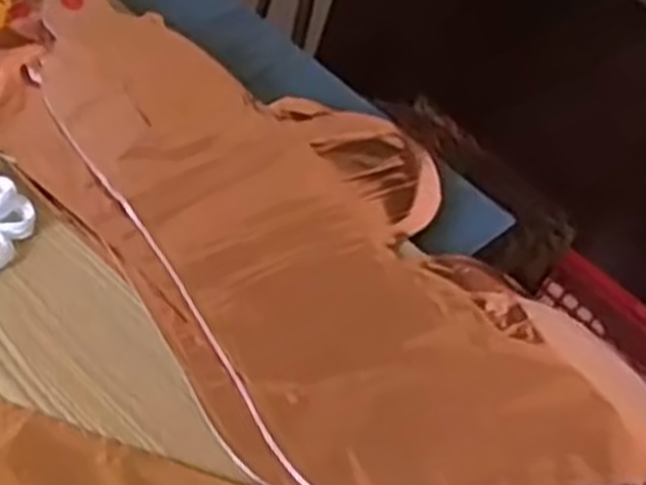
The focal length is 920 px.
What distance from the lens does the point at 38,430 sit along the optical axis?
43.3 cm

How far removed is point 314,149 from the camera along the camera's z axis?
588 mm

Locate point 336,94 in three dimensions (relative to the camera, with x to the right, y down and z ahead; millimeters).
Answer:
(4, -101, 666)

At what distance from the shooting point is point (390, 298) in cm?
55.2

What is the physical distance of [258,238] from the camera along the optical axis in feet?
1.755

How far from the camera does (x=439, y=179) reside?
0.619 m

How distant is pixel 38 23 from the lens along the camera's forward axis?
1.961ft

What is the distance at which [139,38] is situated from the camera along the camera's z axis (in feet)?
1.974

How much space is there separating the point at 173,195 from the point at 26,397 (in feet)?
0.510

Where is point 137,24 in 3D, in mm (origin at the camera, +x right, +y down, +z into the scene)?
(-125, -144, 610)

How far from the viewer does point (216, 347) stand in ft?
1.603

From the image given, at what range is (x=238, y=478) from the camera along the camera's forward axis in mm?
443

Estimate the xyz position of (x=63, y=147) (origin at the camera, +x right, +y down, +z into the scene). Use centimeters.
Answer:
(-15.8, -5.9, 54.5)

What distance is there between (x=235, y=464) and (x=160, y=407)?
0.048m
